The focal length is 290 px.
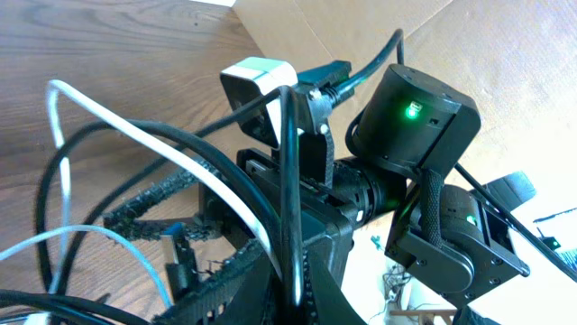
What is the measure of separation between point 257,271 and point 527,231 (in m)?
0.250

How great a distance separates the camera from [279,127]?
0.498 ft

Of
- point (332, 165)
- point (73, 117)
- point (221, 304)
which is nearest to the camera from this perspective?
point (221, 304)

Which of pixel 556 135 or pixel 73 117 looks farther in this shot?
pixel 556 135

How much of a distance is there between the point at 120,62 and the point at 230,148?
0.247 metres

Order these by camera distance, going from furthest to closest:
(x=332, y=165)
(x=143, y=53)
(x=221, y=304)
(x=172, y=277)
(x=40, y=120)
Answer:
(x=143, y=53) → (x=40, y=120) → (x=332, y=165) → (x=172, y=277) → (x=221, y=304)

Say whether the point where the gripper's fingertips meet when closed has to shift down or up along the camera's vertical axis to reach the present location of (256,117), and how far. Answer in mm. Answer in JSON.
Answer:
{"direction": "up", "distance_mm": 58}

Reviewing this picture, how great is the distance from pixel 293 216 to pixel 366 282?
228.6 cm

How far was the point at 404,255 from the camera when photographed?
208 millimetres

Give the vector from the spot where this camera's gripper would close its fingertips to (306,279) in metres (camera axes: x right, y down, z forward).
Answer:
(0.005, -0.003, -0.019)

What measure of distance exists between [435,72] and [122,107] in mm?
670

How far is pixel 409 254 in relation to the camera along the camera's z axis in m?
0.206

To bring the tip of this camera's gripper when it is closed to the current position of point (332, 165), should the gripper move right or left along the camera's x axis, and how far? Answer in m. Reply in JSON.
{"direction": "right", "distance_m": 0.025}

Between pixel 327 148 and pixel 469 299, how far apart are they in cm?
16.1

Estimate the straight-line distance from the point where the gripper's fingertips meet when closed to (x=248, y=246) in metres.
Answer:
0.035

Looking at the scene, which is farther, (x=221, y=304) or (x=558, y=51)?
(x=558, y=51)

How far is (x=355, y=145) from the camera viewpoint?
0.212m

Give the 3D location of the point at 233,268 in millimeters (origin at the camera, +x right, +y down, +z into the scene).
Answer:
(-23, 43, 119)

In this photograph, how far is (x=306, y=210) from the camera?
0.457 ft

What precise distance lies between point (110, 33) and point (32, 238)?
39.4 centimetres

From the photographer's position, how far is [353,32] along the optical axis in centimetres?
75.1

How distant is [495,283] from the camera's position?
20.0 cm

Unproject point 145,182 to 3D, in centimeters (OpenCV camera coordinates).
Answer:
(-21.9, 3.0, 44.1)

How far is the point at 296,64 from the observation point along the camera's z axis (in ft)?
2.799

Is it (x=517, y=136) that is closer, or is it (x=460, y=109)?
(x=460, y=109)

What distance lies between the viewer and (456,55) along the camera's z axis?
661mm

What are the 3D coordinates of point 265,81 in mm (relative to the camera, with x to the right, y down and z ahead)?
(-12, -39, 139)
